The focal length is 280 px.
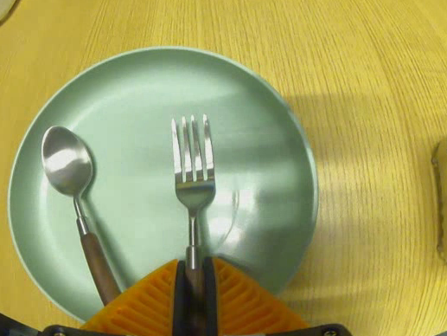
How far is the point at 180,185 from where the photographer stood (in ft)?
0.531

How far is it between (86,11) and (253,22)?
0.609ft

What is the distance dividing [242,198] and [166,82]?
10.4 centimetres

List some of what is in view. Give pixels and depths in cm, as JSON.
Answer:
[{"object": "fork", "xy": [193, 167], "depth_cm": 16.6}, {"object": "pale green plate", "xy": [242, 115], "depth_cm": 17.1}, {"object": "spoon", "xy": [73, 193], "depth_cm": 16.6}]

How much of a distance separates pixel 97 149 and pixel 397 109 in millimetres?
218

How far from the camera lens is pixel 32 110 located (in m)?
0.205

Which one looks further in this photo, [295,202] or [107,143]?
[107,143]

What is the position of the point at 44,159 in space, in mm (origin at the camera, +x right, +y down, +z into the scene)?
(-125, -4, 167)

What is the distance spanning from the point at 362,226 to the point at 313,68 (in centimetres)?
12.8

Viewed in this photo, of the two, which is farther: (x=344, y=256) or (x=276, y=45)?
(x=276, y=45)

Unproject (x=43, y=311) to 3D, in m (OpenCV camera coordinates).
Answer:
(-0.140, 0.140, 0.161)

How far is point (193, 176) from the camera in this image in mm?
164

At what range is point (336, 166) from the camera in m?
0.166

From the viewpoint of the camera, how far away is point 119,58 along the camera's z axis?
173mm

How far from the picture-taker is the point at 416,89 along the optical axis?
169 mm

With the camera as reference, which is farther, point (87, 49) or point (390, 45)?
point (87, 49)

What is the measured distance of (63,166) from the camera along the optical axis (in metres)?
0.168

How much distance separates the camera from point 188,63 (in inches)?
6.83
